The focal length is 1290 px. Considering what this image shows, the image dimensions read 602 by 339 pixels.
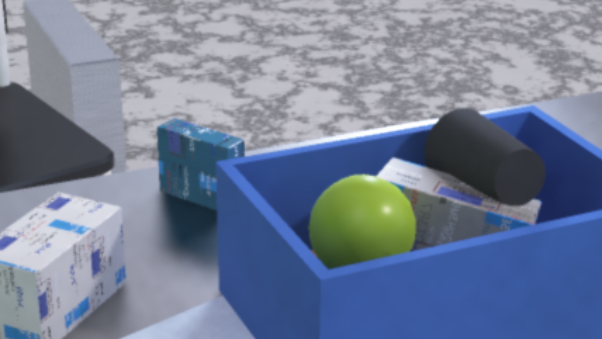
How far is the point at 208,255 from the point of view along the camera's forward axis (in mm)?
1141

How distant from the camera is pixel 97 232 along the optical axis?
1.037 meters

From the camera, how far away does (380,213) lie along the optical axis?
3.058ft

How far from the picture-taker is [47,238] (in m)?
1.014

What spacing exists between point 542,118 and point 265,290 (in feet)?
1.004

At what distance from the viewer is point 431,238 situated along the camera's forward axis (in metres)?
1.000

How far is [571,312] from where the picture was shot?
3.221 ft

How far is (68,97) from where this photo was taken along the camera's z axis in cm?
257.6

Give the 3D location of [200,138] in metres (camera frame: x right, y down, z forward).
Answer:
(-0.093, -0.029, 1.197)

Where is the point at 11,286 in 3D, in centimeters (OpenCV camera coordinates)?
(-22.0, 8.9, 98.2)

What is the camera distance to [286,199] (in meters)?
1.062

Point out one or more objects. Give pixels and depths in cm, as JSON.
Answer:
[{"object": "cup", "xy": [484, 158], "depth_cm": 100.4}, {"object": "box", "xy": [48, 272], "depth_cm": 98.2}]
